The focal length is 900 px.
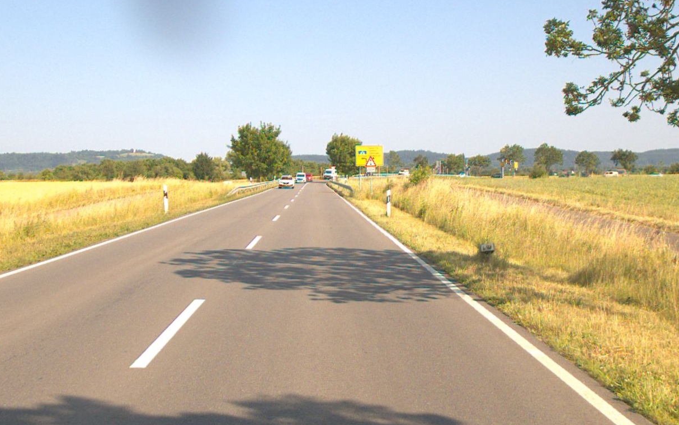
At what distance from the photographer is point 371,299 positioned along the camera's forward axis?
37.7 ft

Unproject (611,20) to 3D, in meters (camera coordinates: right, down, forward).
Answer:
(3.64, -2.44, 12.00)

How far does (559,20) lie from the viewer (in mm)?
10706

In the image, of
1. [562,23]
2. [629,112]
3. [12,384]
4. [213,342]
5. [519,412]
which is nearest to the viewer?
[519,412]

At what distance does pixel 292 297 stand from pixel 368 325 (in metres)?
2.34

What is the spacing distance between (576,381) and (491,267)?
329 inches

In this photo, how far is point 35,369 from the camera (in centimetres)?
728

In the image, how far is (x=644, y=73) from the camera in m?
13.2

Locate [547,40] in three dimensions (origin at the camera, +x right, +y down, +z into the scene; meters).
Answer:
(2.48, -1.95, 10.71)

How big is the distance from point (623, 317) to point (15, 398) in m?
6.89

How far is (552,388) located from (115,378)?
129 inches

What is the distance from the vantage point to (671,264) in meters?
14.5

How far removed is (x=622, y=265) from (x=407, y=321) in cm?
648

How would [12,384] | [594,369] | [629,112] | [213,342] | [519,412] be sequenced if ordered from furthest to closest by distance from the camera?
[629,112] > [213,342] > [594,369] > [12,384] > [519,412]

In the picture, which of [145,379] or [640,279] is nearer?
[145,379]

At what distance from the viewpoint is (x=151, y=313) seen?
1015cm

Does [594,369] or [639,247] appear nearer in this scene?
[594,369]

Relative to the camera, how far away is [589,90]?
40.5 ft

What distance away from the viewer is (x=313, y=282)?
13.2 metres

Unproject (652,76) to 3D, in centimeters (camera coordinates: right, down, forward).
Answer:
(450, -185, 1291)

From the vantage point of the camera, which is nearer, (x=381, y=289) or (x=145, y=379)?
(x=145, y=379)

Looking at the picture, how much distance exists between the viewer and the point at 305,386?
671 cm

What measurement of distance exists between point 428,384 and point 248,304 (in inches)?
177
